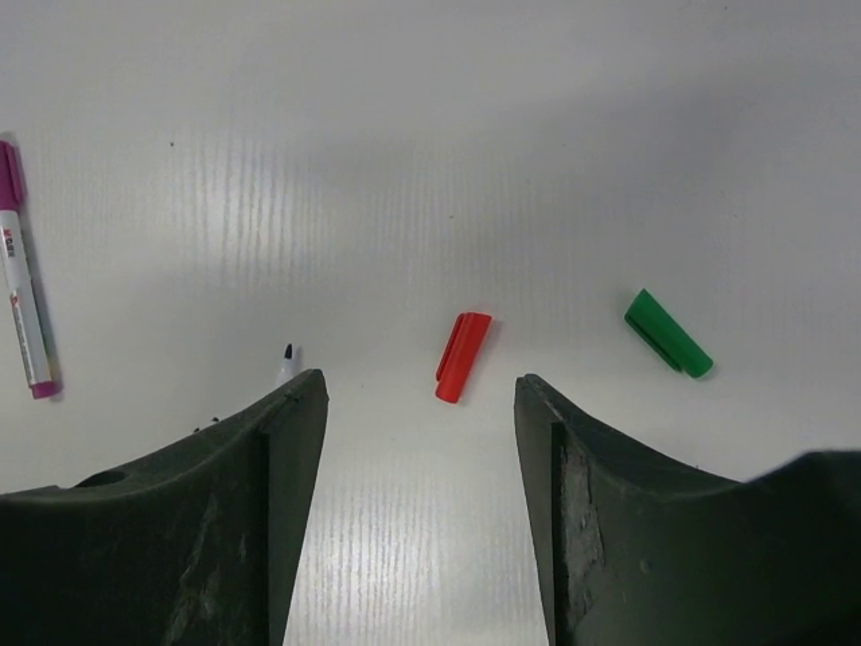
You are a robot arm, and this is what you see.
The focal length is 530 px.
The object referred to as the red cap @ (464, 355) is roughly 4 cm long.
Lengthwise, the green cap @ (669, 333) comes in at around 4 cm.
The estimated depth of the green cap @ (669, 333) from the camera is 22 cm.
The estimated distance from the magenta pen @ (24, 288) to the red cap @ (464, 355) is 23 cm.
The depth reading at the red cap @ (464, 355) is 23 cm.
